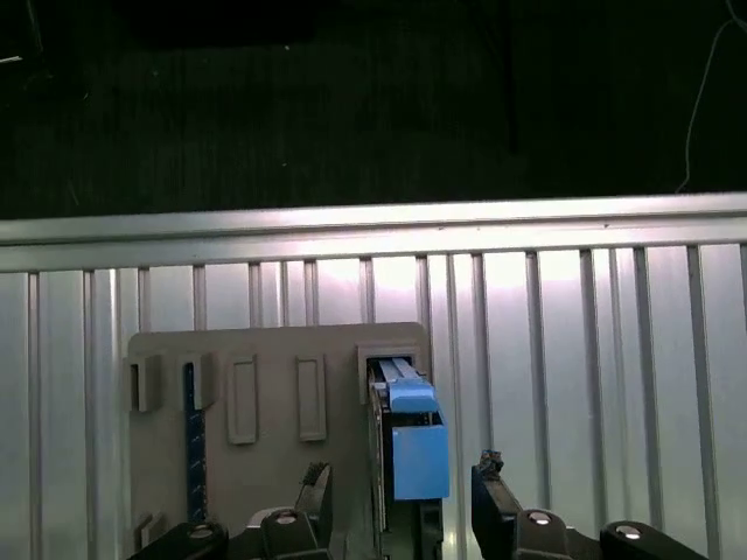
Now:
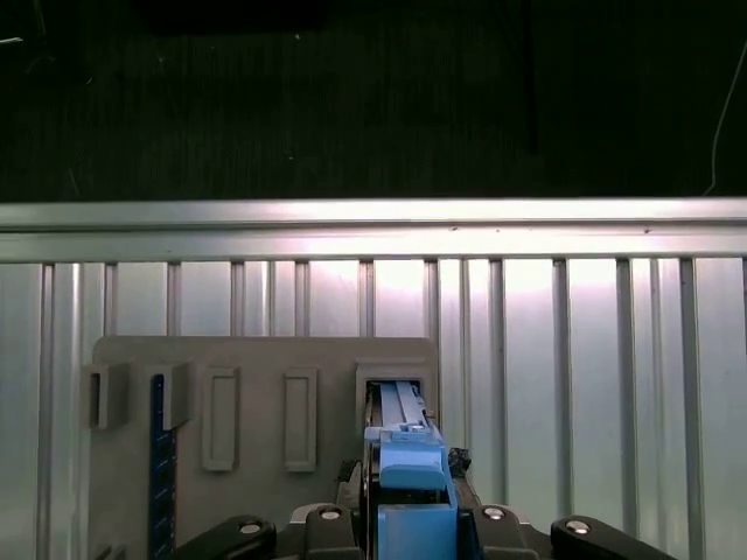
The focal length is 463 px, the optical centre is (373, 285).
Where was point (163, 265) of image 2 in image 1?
[190, 268]
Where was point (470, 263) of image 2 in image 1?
[455, 257]
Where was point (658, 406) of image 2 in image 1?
[620, 375]
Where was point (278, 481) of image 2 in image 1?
[295, 450]
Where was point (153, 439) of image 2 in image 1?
[187, 418]
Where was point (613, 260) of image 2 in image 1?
[577, 251]
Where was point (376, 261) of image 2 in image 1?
[374, 259]
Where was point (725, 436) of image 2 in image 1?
[676, 399]
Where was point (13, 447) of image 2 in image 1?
[63, 431]
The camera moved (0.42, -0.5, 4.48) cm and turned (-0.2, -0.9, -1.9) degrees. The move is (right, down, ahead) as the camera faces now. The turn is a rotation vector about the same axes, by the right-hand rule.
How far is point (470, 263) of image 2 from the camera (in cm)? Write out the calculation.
Match in image 1: (455, 257)
Lens distortion: small
With the camera's turn undone = (455, 257) rotated by (0.2, 0.9, 1.9) degrees = (463, 258)
Shift in x = 463 - 470 = -7 px, too small to triangulate
Depth by eye: about 28.5 cm
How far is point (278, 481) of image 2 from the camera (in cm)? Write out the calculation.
Match in image 1: (295, 450)
Lens distortion: small
With the camera's turn undone = (295, 450) rotated by (0.2, 0.9, 1.9) degrees = (297, 445)
Shift in y = 445 - 481 = -36 px
Pixels from centre = 445 - 285 = 160 px
Depth = (focal length * move down - pixels from centre * move ahead) / shift = (463 * (-0.5) - 160 * 4.48) / (-36) = (-231.5 - 716.8) / (-36) = -948.3 / (-36) = 26.3 cm
